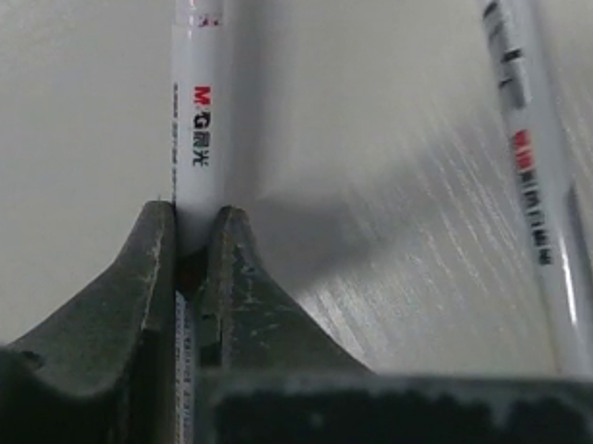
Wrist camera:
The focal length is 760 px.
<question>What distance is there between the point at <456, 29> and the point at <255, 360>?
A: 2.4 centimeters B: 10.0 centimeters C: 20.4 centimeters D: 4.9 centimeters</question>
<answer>B: 10.0 centimeters</answer>
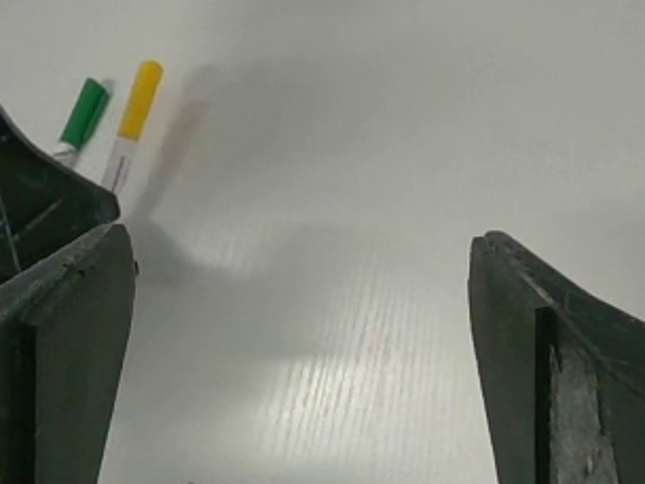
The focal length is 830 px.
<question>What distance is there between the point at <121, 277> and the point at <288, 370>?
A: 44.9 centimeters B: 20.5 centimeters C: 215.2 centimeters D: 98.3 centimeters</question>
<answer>B: 20.5 centimeters</answer>
